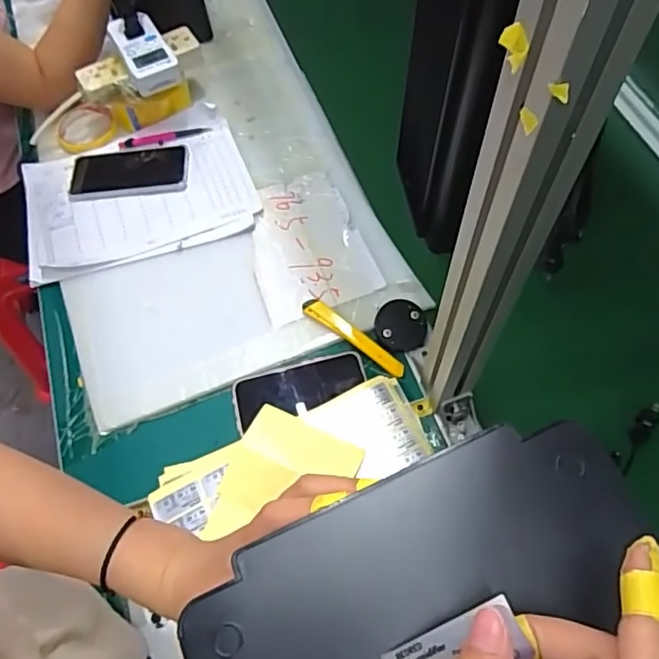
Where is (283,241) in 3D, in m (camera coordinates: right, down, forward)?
(-0.059, -0.112, 0.734)

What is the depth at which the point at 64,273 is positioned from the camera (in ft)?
2.384

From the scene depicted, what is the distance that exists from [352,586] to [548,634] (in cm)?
7.6

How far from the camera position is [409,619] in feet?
0.750

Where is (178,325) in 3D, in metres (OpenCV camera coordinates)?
(-0.183, -0.005, 0.696)

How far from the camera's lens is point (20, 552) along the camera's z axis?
1.135 feet

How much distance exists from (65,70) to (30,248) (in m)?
0.290

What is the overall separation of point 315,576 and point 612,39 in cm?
25.4

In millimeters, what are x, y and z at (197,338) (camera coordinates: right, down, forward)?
(-159, 10, 688)

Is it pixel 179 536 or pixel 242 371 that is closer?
pixel 179 536

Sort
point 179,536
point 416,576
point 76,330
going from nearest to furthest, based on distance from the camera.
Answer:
point 416,576 → point 179,536 → point 76,330

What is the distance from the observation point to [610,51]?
244 mm

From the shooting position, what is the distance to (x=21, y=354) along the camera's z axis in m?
1.277

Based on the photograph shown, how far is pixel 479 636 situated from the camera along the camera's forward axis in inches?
7.69

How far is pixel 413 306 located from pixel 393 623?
1.537ft

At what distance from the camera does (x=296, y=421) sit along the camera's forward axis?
61.9 cm

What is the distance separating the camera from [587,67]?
9.85 inches

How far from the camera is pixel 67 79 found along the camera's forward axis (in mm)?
834

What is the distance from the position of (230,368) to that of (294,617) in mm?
445

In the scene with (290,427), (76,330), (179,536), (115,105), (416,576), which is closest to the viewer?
(416,576)

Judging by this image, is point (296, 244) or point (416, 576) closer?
point (416, 576)

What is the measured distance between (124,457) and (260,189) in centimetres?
38.2

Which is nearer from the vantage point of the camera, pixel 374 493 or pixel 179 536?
pixel 374 493
